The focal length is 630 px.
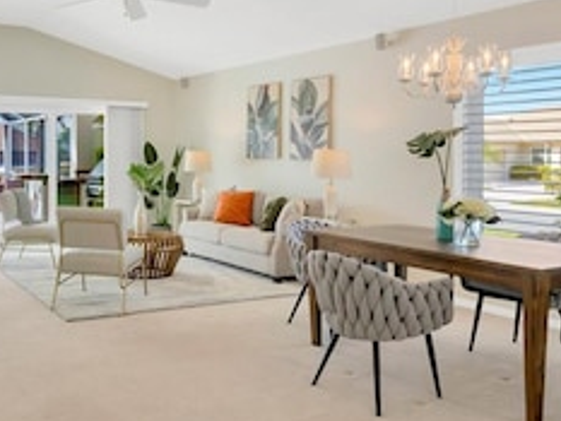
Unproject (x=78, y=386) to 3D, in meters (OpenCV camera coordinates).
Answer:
(-1.15, 0.98, 3.44)

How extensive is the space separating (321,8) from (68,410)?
4.42 meters

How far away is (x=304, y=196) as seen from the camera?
749 cm

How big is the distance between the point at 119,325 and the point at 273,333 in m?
1.13

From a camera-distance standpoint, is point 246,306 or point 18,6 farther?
point 18,6

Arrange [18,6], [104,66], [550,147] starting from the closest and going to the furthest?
[550,147] → [18,6] → [104,66]

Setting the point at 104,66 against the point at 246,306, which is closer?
the point at 246,306

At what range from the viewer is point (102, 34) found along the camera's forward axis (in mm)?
8168

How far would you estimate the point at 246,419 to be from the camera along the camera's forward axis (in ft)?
10.4

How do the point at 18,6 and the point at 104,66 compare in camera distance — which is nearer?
the point at 18,6

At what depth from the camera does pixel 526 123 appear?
5.49 meters

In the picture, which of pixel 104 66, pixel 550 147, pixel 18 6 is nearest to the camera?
pixel 550 147

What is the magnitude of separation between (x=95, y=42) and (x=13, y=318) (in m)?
5.07

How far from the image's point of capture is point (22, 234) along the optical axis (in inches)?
253

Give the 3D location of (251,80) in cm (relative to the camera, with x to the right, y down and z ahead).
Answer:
(-44, -171, 821)

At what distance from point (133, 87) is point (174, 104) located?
73 centimetres

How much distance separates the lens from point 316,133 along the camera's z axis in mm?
7235

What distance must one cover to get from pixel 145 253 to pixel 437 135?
2.93m

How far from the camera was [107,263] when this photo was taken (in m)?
5.06

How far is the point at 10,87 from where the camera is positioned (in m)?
8.09

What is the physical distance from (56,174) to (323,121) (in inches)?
159

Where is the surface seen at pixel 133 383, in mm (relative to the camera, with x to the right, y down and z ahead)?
(-852, 970, 3541)

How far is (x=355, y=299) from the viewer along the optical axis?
11.3 feet
